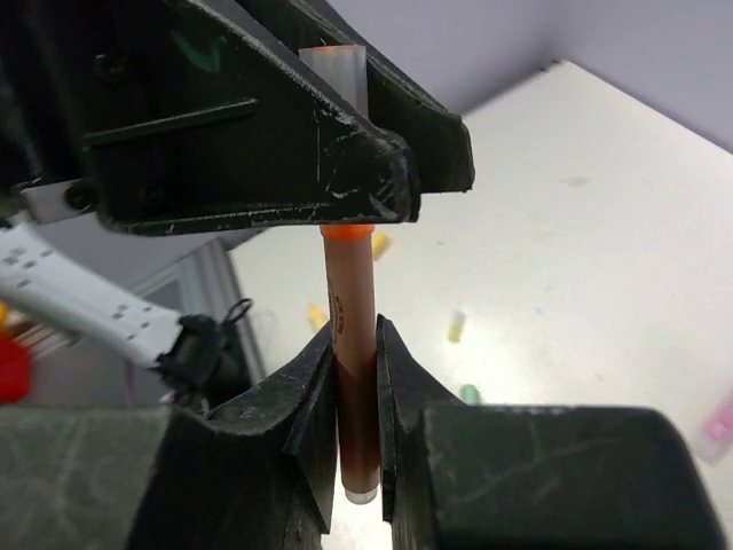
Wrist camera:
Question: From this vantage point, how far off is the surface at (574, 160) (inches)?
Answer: 26 in

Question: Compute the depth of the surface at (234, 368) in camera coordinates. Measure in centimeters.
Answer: 60 cm

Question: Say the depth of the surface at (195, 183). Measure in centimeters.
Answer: 11 cm

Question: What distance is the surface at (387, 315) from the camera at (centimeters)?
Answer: 62 cm

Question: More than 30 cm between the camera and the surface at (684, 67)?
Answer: yes

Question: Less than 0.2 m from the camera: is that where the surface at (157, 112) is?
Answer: yes

